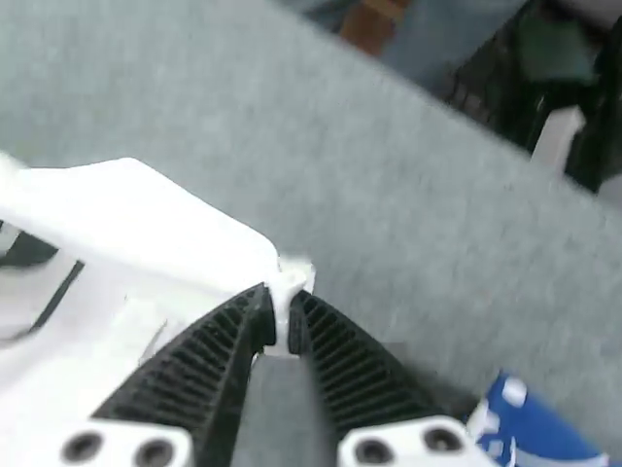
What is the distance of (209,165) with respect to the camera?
0.907ft

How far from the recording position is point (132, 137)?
271mm

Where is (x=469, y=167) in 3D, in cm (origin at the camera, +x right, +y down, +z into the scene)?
(11.6, -4.3, 31.4)

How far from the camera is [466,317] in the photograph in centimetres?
28.4

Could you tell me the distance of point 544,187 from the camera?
323mm

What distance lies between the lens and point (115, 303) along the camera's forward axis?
0.23 metres

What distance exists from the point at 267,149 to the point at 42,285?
5.90 inches

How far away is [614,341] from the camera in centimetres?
30.1

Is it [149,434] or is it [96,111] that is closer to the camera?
[149,434]

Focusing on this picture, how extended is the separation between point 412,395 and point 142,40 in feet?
0.94

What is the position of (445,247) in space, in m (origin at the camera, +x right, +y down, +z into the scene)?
(0.093, 0.013, 0.294)

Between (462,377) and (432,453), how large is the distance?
0.724ft

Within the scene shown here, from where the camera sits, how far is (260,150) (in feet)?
0.94

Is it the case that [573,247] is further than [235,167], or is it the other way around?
[573,247]

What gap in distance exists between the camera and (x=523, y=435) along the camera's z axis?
0.742ft

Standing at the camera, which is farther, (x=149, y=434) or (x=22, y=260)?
(x=22, y=260)

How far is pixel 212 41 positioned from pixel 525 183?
24.1 centimetres

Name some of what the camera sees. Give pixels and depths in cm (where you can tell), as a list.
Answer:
- white shirt [126, 214]
- blue shirt [515, 429]: 22.7 cm
